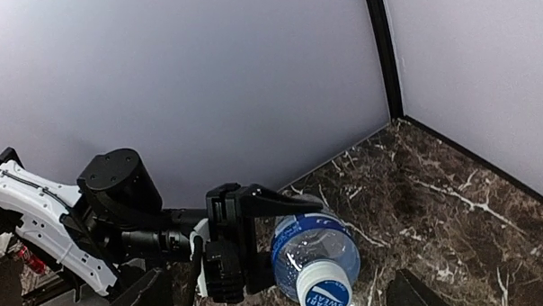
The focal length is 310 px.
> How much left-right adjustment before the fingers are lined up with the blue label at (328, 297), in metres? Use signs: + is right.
+0.026
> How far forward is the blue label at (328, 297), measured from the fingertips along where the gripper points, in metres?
0.035
